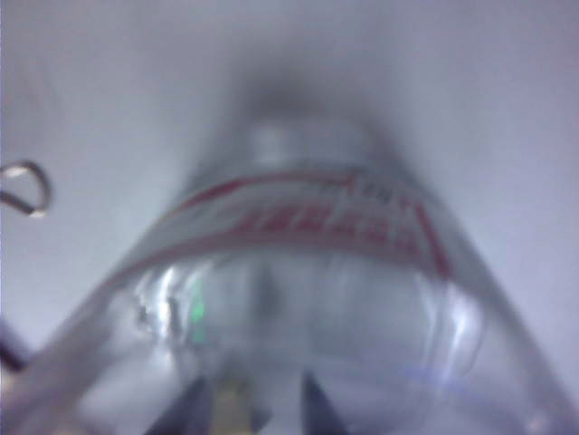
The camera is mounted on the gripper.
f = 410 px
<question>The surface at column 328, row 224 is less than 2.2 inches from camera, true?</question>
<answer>no</answer>
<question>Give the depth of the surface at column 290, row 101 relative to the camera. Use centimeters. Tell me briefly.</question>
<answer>The camera sees the surface at column 290, row 101 at a depth of 9.2 centimeters.</answer>
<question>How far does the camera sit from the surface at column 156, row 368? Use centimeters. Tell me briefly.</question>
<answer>The surface at column 156, row 368 sits 12.4 centimeters from the camera.</answer>
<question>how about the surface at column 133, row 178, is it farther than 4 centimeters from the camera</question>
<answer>yes</answer>
